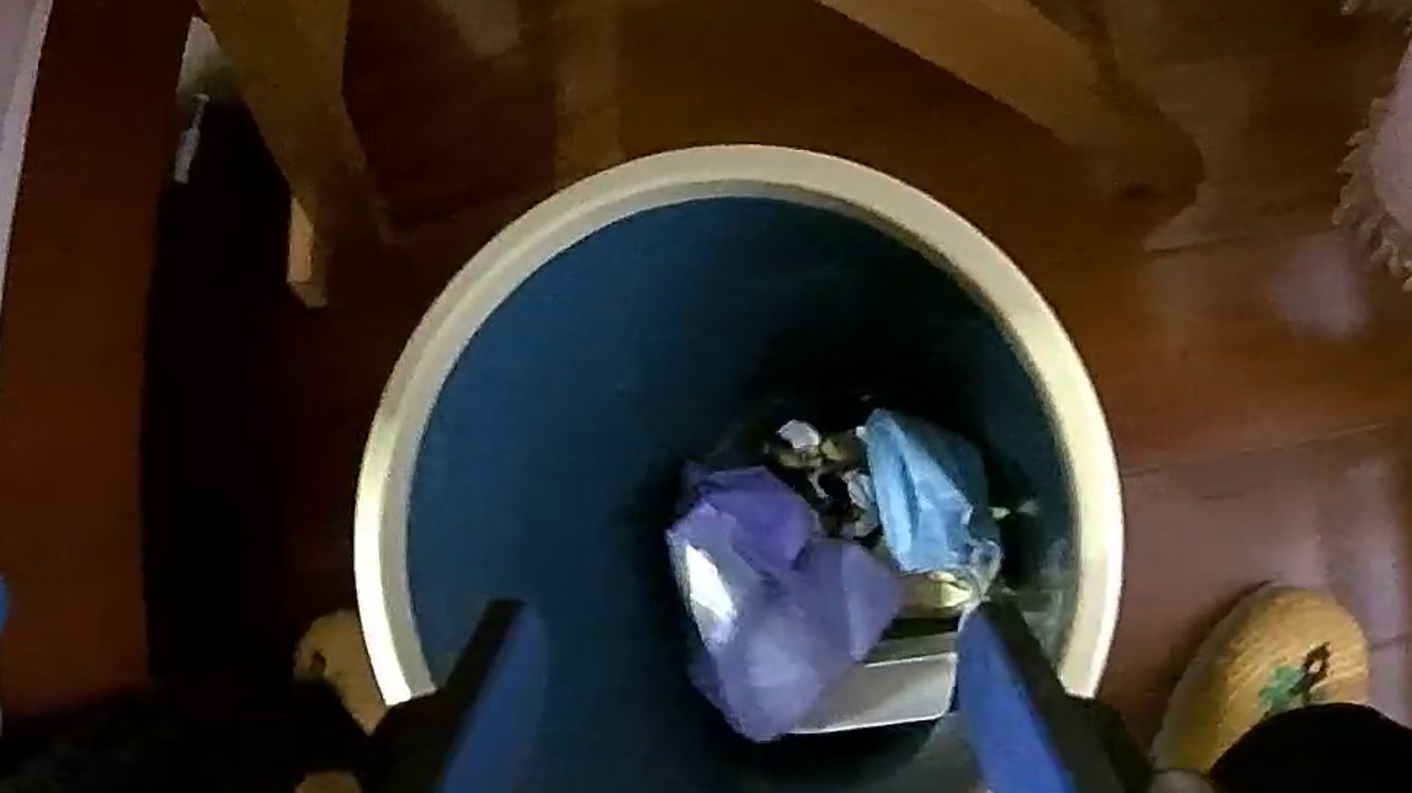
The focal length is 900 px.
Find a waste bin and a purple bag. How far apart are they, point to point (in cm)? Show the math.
Waste bin: pixel (687, 293), depth: about 33.7 cm
Purple bag: pixel (792, 607), depth: about 36.2 cm
Difference across the image: about 13.2 cm
Depth difference = 36.2 - 33.7 = 2.5 cm
Straight-line distance = sqrt(difference across the image^2 + depth difference^2) = sqrt(13.2^2 + 2.5^2) = 13.4 cm
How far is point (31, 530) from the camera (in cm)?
35.1
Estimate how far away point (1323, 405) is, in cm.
39.0
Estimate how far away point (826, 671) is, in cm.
35.8
